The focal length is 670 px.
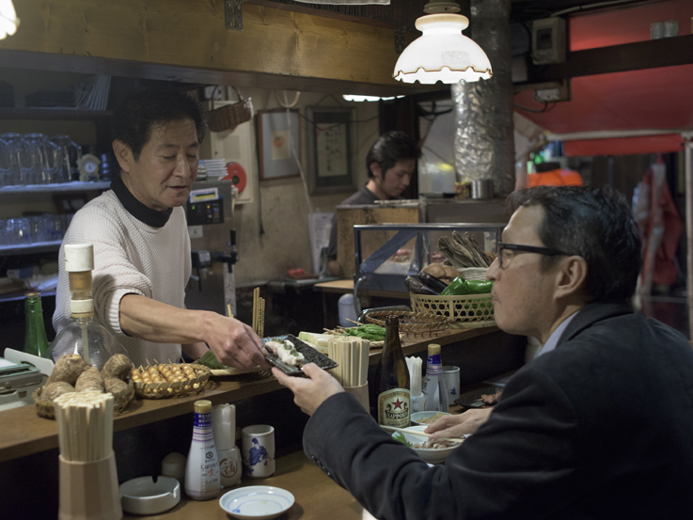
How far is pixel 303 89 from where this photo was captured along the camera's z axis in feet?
9.60

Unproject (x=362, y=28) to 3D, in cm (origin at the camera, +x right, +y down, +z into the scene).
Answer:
(7, -97, 281)

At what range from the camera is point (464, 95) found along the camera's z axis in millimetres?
5394

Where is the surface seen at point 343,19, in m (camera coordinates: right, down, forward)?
(-0.01, -0.98, 2.71)

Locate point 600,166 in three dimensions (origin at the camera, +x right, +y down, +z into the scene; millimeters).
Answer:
(4902, -1798, 12949)

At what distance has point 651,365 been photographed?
1.33 metres

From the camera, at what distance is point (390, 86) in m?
3.00

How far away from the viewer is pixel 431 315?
8.67 ft

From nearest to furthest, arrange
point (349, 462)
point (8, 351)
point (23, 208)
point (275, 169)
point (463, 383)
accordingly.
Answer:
point (349, 462), point (8, 351), point (463, 383), point (23, 208), point (275, 169)

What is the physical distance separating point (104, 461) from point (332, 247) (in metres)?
4.17

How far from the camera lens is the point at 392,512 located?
53.4 inches

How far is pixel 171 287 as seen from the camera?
8.54ft

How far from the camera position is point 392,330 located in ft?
7.19

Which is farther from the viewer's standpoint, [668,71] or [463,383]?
[668,71]

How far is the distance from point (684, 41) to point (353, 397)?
4.82 meters

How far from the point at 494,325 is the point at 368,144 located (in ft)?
17.0

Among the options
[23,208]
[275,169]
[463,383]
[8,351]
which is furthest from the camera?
[275,169]

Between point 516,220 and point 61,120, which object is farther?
point 61,120

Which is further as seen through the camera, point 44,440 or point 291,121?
point 291,121

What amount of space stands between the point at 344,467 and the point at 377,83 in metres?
1.88

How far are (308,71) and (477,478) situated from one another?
1777 mm

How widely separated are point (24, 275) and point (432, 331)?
353cm

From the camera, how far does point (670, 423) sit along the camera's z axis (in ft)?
4.25
